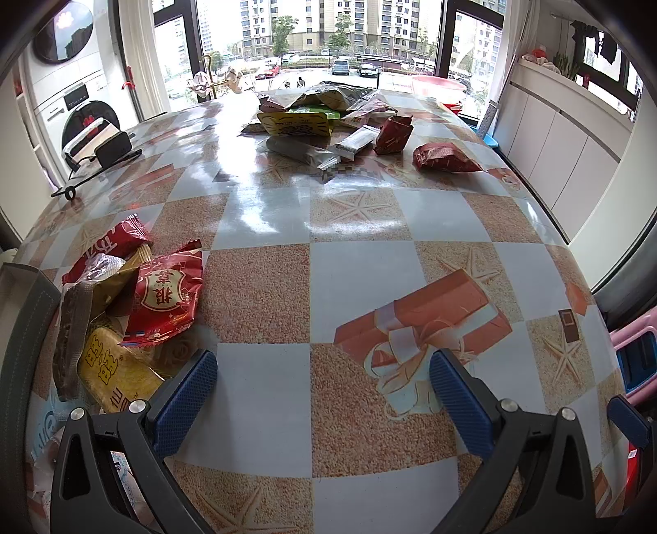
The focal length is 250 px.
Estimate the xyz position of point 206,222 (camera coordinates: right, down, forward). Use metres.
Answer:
(-0.084, -0.043, 0.167)

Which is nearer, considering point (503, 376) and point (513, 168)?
point (503, 376)

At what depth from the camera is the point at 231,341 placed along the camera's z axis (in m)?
0.116

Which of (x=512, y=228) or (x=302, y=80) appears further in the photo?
(x=302, y=80)

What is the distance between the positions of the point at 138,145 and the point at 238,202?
0.325m

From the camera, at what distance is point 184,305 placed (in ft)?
0.364

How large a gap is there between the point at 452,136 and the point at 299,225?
265mm

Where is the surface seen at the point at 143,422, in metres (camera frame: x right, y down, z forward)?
(-0.058, 0.046, 0.057)

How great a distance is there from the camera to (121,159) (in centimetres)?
26.3

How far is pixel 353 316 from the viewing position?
4.88 inches

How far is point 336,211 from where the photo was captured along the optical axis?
6.66 inches

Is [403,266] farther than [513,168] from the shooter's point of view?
No

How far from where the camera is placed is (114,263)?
0.125 meters

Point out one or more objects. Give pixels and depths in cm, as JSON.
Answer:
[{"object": "checkered glossy worktop", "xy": [370, 247], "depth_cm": 14.9}]

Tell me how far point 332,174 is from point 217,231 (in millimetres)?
104

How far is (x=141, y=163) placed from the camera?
0.247 meters

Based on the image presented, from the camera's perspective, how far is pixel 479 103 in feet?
4.224

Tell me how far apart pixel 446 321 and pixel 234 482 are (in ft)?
0.424
